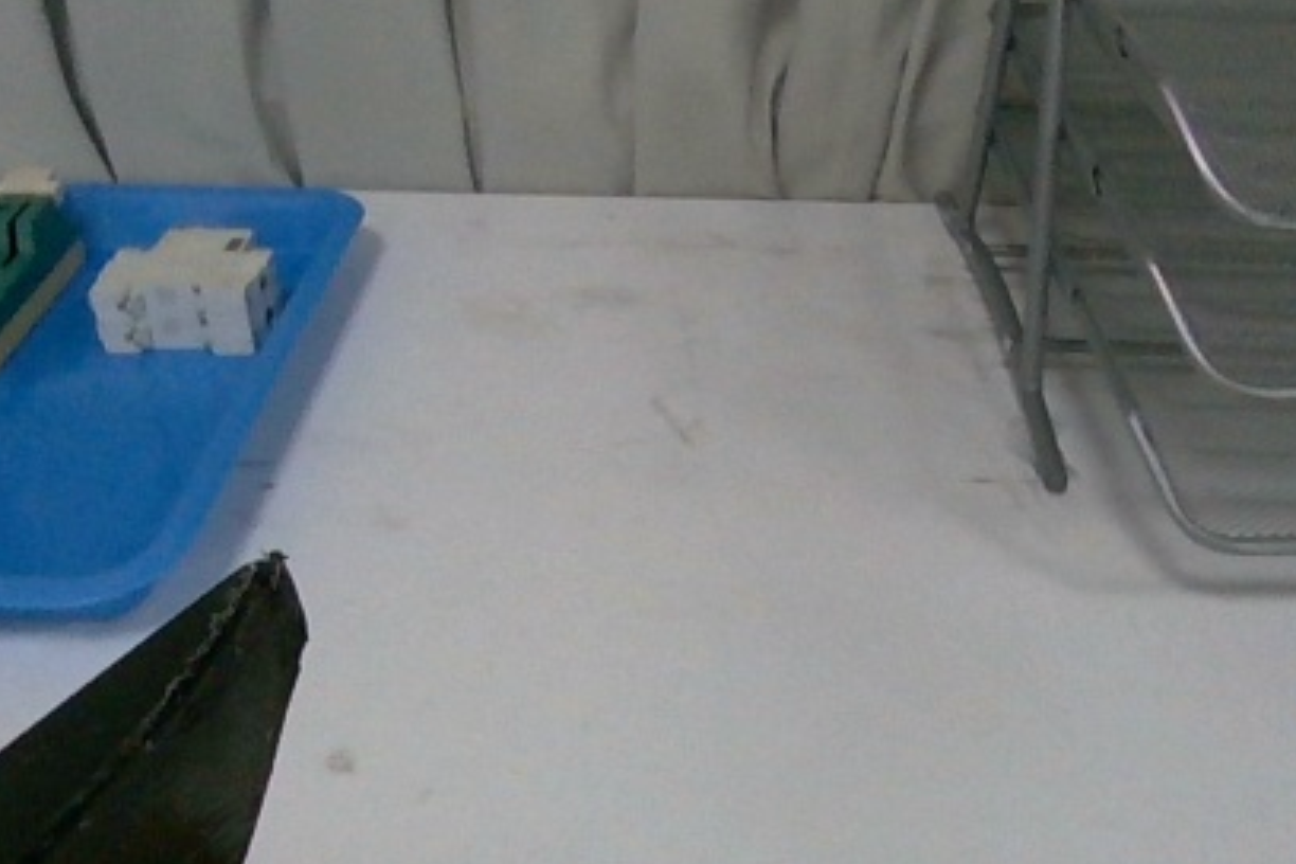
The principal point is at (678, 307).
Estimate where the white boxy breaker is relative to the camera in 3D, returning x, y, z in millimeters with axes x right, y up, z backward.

(-232, 6, -595)

